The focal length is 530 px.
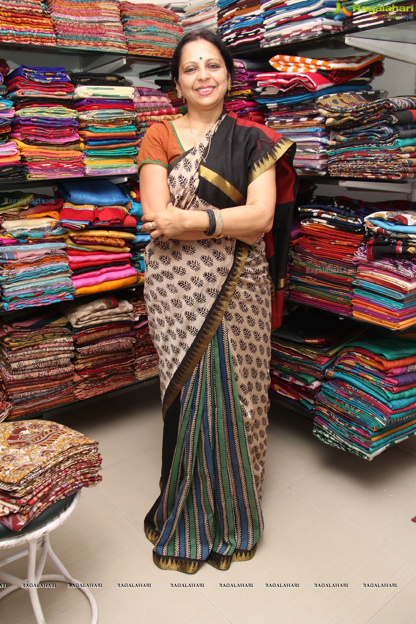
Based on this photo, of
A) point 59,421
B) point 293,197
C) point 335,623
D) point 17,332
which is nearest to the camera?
point 335,623

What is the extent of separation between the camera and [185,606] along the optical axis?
1.73 meters

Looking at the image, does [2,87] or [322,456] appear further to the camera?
[322,456]

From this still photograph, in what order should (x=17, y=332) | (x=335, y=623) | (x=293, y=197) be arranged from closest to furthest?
1. (x=335, y=623)
2. (x=293, y=197)
3. (x=17, y=332)

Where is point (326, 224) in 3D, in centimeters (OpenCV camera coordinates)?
(51, -38, 227)

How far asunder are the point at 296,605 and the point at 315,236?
57.0 inches

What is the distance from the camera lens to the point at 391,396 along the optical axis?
2086 millimetres

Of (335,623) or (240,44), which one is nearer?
(335,623)

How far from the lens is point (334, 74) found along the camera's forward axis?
2.19 meters

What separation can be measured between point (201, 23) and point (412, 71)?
1109 millimetres

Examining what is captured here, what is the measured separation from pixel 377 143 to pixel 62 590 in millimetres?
1959

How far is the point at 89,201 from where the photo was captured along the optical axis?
244 cm

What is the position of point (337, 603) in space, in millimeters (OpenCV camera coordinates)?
(422, 948, 1720)

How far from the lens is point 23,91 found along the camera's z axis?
2.15 meters

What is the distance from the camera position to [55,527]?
1.42m

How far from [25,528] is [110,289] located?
4.44 ft

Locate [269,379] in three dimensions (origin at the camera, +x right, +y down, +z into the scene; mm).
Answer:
(244, 268, 2096)

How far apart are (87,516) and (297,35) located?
2158mm

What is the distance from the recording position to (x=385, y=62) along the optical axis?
246cm

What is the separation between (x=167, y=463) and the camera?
6.46 feet

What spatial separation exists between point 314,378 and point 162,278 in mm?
935

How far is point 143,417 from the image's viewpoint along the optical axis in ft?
9.57

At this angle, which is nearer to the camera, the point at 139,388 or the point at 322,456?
the point at 322,456
